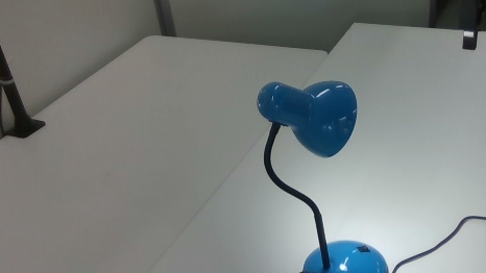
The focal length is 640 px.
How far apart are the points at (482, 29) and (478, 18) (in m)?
0.094
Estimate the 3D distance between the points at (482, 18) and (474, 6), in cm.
12.3
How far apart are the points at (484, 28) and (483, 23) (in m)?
0.010
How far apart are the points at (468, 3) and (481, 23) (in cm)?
13.0
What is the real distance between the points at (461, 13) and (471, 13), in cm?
1.6
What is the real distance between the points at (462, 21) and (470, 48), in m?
0.059
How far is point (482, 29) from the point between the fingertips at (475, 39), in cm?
3.5
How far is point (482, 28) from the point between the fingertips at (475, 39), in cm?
3.5
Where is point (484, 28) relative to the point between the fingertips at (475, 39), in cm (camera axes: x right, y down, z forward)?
2.1, -2.2, 1.8
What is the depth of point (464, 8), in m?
0.972
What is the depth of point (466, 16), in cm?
97.8
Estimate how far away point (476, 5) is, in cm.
96.0
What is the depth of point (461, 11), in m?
0.977
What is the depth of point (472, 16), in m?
0.974
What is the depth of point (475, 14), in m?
0.970
